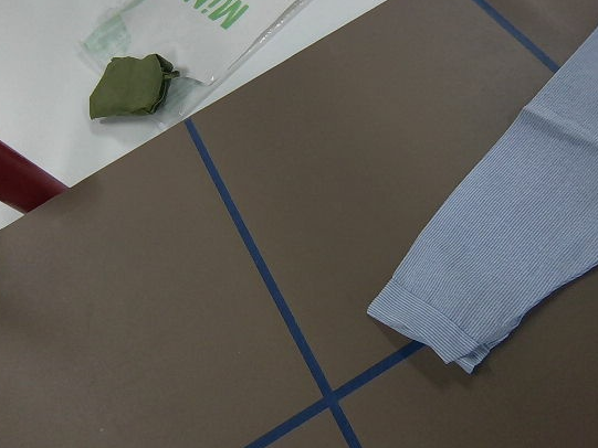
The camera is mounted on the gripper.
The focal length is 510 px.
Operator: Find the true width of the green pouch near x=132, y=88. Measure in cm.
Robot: 12.4 centimetres
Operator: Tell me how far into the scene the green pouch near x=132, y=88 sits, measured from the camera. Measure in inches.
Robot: 31.8 inches
